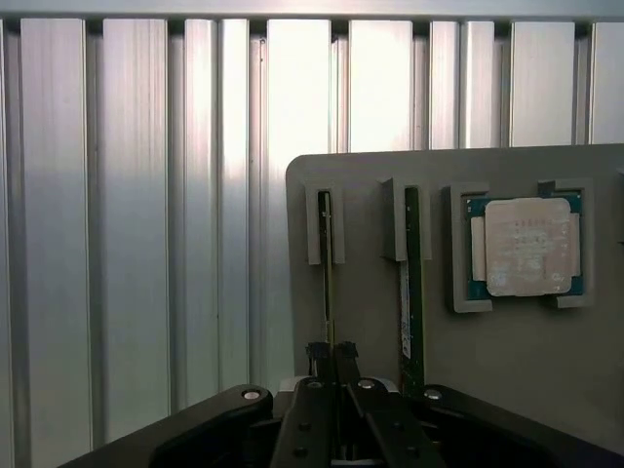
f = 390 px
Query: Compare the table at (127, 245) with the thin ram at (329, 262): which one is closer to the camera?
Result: The thin ram
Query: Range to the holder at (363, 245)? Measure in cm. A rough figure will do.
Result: 18cm
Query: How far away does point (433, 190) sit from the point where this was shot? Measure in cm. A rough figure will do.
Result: 18cm
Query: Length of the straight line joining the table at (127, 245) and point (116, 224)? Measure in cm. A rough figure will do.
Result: 1cm
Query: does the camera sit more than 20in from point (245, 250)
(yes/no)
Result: No
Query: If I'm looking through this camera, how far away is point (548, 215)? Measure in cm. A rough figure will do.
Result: 17cm
